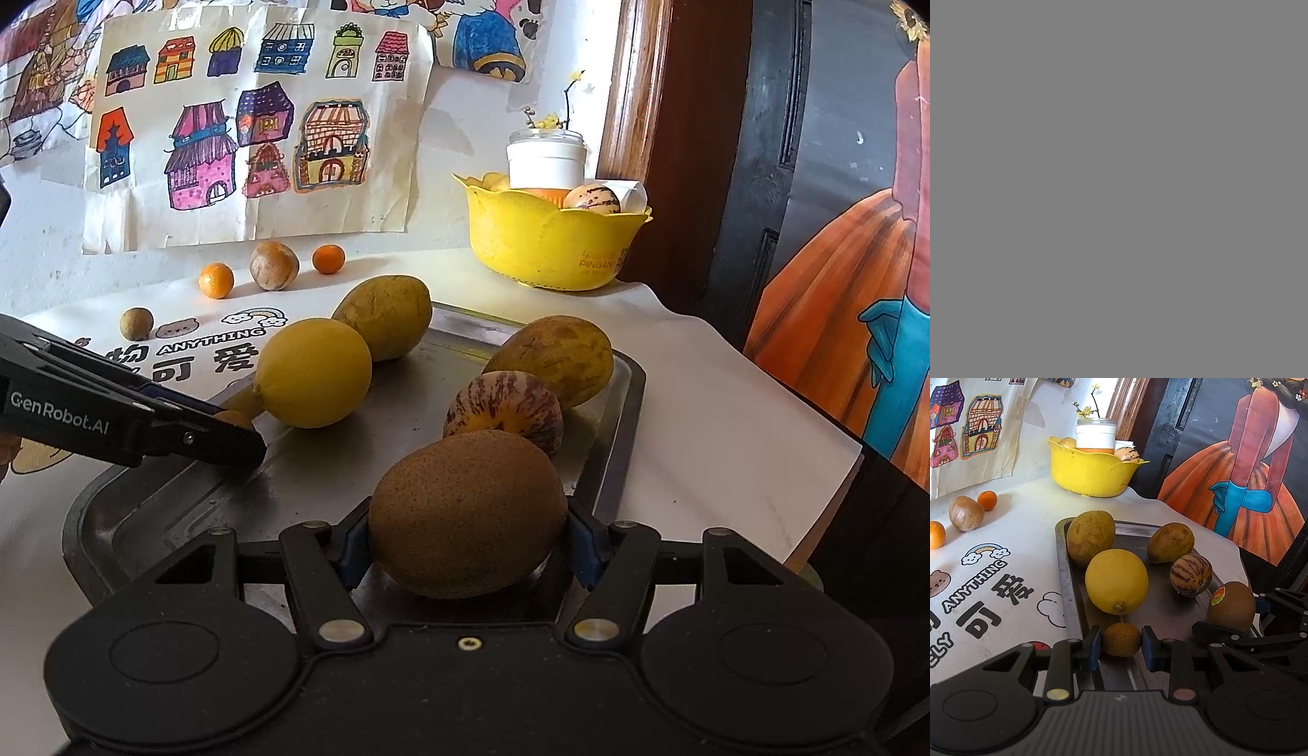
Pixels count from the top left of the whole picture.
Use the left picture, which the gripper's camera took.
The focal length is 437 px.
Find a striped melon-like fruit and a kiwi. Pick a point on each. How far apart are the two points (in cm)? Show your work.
Striped melon-like fruit: pixel (503, 409), depth ≈ 17.9 cm
Kiwi: pixel (468, 512), depth ≈ 10.3 cm
Offset across the image ≈ 2.7 cm
Depth offset = 17.9 − 10.3 = 7.6 cm
Distance = √(offset across the image² + depth offset²) = √(2.7² + 7.6²) = 8.1 cm
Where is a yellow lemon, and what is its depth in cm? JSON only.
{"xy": [314, 372], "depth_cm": 19.1}
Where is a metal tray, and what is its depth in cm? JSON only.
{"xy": [628, 395], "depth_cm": 24.7}
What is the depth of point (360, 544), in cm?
10.6
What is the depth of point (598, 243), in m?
0.381
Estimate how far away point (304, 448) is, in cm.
20.6
